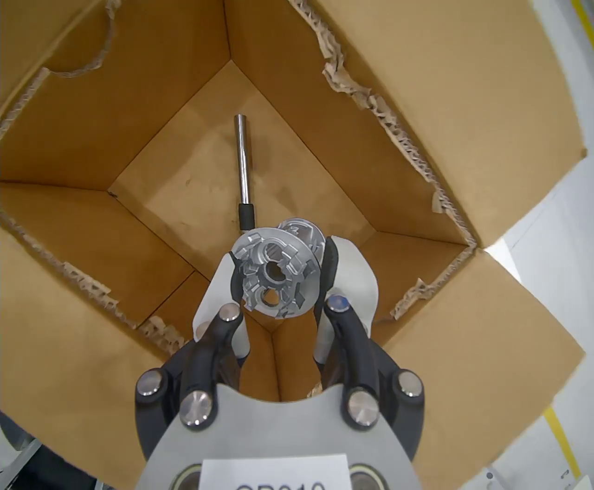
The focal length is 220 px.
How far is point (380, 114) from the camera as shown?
15.0 cm

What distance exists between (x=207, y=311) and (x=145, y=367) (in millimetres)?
105

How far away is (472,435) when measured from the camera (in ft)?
0.535

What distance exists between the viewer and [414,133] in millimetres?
150

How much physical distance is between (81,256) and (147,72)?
163 millimetres

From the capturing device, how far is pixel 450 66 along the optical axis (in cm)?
14.0

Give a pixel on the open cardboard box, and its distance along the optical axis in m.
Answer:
[418,117], 0.148 m

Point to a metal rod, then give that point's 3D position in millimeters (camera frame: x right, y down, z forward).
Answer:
[243, 158], at (-57, -101, 270)

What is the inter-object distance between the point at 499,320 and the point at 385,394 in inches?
6.96

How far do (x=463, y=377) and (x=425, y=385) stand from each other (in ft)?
0.102

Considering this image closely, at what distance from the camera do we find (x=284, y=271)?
118 mm

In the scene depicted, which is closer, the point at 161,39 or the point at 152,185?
the point at 161,39

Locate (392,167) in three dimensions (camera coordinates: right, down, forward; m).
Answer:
(0.087, -0.063, 0.185)

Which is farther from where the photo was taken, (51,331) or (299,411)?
(51,331)

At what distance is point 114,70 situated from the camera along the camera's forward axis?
15.8 cm

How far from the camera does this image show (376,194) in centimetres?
24.3

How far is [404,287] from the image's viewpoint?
202 mm

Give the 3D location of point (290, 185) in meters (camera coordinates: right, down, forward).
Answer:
(0.000, -0.075, 0.297)

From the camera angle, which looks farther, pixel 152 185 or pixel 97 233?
pixel 152 185
